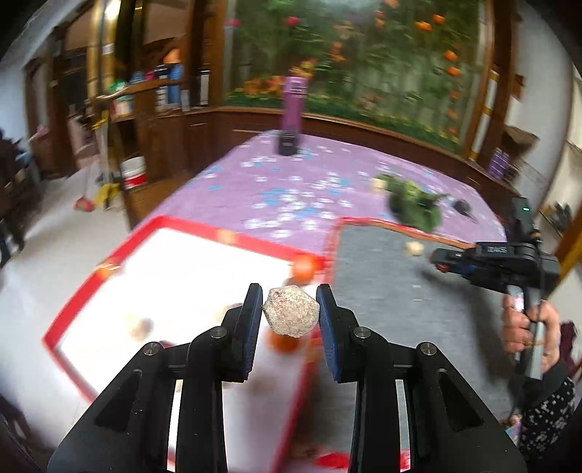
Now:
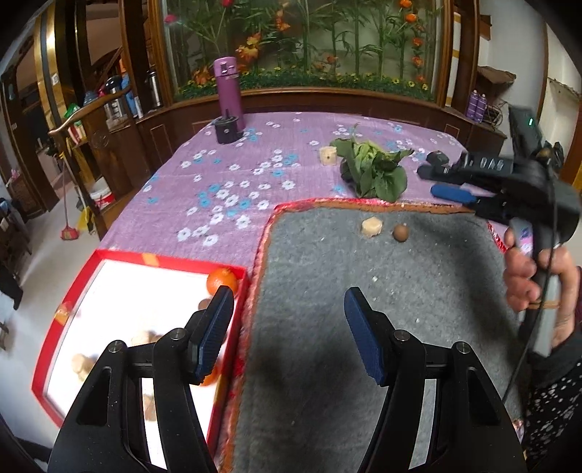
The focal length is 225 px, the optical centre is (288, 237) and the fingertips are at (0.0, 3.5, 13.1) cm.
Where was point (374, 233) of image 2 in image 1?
[415, 253]
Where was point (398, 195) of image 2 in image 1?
[433, 229]
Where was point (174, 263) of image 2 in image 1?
[254, 243]
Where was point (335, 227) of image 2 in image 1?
[387, 244]
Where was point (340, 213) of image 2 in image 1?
[391, 233]
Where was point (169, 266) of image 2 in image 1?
[245, 246]
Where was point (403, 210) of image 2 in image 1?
[436, 241]
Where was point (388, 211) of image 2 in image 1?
[425, 240]
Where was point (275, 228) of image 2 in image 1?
[341, 235]
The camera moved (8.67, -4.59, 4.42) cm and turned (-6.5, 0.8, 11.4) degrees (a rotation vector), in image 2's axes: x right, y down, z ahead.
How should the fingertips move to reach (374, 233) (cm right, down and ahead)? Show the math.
In image 1: (415, 253)
Lens distortion: too large to triangulate
Depth ≈ 28.1 cm
Right of the camera ≈ 11.4 cm
Down from the camera ≈ -0.6 cm
Offset = (right, down, depth) - fingertips = (11.4, -0.6, 28.1) - (0.0, 3.5, 13.1) = (11.4, -4.1, 15.0) cm
Between the fingers? no
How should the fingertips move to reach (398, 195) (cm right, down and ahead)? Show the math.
In image 1: (433, 229)
Lens distortion: too large to triangulate
Depth ≈ 31.3 cm
Right of the camera ≈ 17.0 cm
Down from the camera ≈ -6.6 cm
Offset = (right, down, depth) - fingertips = (17.0, -6.6, 31.3) - (0.0, 3.5, 13.1) = (17.0, -10.1, 18.2) cm
Between the fingers? no
